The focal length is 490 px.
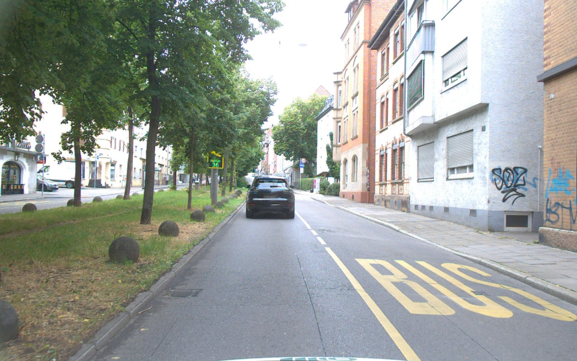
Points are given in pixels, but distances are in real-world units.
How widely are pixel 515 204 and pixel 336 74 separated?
3131 centimetres

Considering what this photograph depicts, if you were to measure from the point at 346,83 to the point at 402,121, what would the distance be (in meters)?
17.9

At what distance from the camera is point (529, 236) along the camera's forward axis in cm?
1388

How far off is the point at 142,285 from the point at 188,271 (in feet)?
5.77

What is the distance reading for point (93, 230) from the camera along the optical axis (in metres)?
11.4

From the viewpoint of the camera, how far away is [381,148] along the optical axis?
3037cm

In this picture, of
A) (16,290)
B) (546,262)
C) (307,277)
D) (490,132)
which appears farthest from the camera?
(490,132)

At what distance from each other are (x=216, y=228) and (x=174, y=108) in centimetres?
373

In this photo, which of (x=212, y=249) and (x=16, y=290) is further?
(x=212, y=249)

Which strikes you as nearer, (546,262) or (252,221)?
(546,262)

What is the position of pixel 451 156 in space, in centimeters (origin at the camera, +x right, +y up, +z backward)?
(597, 74, -1831)

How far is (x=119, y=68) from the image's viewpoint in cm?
1326

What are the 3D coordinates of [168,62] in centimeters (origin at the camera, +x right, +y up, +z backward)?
(-371, 325, -1437)

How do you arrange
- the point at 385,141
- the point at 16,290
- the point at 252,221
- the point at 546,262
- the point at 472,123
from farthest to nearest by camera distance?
the point at 385,141
the point at 252,221
the point at 472,123
the point at 546,262
the point at 16,290

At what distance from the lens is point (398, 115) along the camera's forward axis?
84.3 feet

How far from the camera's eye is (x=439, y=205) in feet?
63.9

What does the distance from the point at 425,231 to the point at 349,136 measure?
82.2 ft

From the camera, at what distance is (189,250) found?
9.66 metres

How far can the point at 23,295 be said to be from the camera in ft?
17.9

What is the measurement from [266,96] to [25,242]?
26.6m

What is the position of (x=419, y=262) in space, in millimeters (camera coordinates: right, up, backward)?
(2473, -1584, -9513)

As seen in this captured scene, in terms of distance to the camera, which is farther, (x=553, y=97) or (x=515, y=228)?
(x=515, y=228)

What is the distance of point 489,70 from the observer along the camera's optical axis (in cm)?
1505
